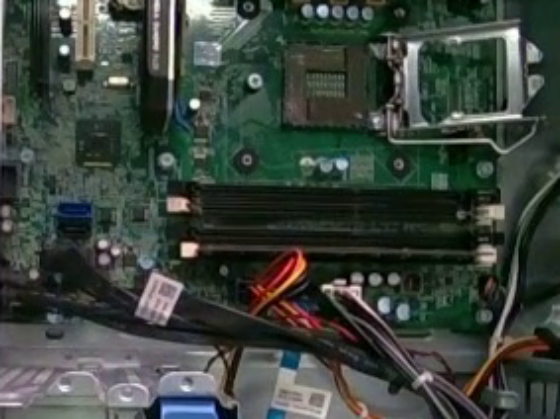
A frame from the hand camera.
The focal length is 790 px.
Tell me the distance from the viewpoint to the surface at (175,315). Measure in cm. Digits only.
30.0
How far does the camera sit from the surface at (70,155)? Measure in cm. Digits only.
36.6
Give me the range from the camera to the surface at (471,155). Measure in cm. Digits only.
41.0
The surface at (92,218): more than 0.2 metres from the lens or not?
Yep.
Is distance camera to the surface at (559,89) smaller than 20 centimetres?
Nope.
